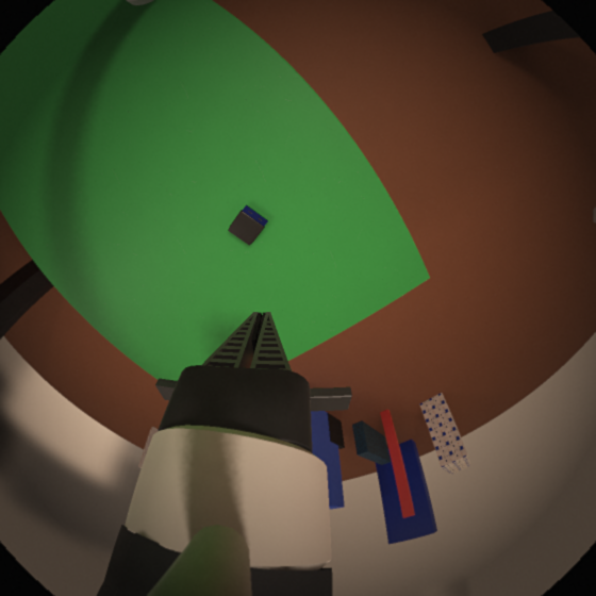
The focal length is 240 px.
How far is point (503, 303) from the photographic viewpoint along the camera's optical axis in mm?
1365

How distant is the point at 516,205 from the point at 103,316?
76.42 inches

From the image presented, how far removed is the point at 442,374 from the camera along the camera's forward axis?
1.769m

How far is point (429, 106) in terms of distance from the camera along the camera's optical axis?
2.425ft

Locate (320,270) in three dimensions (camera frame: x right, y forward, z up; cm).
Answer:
(3.2, 33.1, 3.8)

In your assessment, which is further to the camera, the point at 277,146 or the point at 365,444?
the point at 365,444

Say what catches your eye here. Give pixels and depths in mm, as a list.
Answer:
- plug (247, 225): 285 mm

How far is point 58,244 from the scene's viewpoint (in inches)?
11.09

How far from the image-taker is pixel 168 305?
0.361 metres

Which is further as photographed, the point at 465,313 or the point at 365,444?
the point at 365,444

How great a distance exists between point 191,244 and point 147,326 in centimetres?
20.2

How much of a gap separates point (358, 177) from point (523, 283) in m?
1.946

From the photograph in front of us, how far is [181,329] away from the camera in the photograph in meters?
0.389

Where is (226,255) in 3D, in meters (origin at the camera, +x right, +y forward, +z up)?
(-0.099, 0.316, 0.058)

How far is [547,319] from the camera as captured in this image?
1500 millimetres

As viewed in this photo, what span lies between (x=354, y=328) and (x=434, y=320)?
57.1 centimetres

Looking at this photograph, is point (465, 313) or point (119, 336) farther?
point (465, 313)

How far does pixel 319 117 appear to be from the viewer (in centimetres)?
22.0
